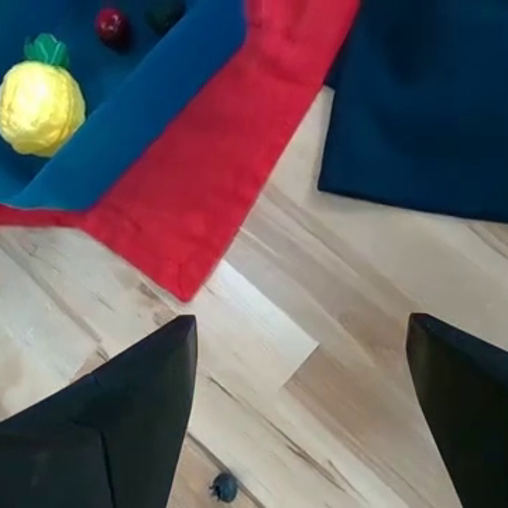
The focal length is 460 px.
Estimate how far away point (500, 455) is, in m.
0.070
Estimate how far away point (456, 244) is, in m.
0.246
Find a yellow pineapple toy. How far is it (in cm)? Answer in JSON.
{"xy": [40, 102], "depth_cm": 25.5}
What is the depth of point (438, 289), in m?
0.245
